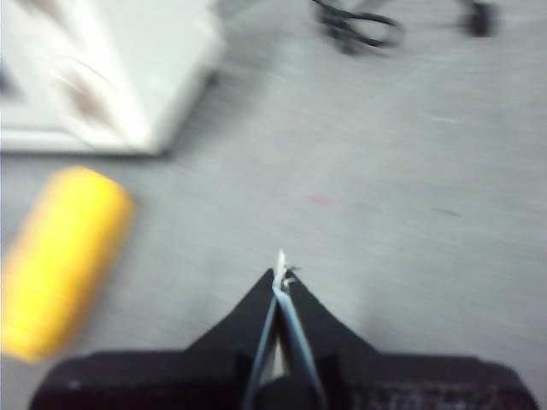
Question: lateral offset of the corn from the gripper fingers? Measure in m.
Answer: Something like 0.131 meters to the left.

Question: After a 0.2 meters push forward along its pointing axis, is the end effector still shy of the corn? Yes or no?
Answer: no

